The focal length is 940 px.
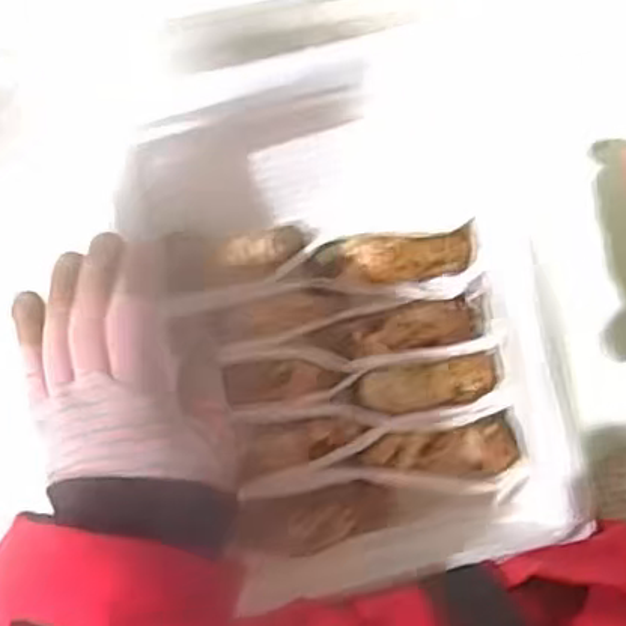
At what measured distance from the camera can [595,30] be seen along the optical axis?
0.604 meters

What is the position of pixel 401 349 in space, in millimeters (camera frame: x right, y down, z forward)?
(52, 22, 546)

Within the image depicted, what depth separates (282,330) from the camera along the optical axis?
54.0 centimetres

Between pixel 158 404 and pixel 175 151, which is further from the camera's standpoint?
pixel 175 151

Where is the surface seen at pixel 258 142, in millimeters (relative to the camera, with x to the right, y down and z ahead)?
(-32, -101, 553)

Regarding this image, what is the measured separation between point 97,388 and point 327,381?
0.518 feet

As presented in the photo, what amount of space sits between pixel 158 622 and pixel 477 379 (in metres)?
0.233

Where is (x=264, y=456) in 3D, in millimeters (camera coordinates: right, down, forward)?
(-28, 82, 532)

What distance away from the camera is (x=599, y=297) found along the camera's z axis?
59.6 centimetres

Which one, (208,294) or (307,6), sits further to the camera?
(307,6)

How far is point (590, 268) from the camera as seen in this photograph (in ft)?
1.945

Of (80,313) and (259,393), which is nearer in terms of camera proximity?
(80,313)

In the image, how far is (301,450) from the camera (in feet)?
1.757

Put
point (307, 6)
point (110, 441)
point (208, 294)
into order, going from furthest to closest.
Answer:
point (307, 6)
point (208, 294)
point (110, 441)

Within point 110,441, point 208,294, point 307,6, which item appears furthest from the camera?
point 307,6

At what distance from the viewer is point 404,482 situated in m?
0.534

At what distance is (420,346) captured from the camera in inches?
21.64

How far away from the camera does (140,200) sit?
53.7 cm

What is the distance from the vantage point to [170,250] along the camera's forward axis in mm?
536

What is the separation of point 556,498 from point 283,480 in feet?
0.497

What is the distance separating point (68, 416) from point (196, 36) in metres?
0.280

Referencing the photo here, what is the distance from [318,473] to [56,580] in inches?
7.24

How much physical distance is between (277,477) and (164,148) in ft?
0.650
